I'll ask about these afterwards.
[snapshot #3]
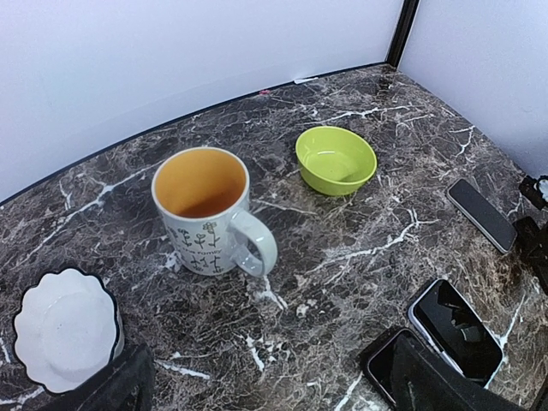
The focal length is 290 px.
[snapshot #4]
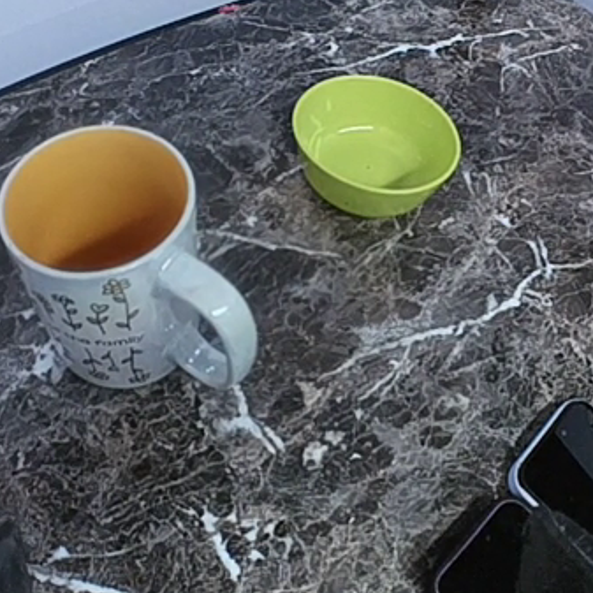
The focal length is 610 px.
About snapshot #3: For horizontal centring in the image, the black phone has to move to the left.
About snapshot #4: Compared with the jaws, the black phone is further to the right in the image.
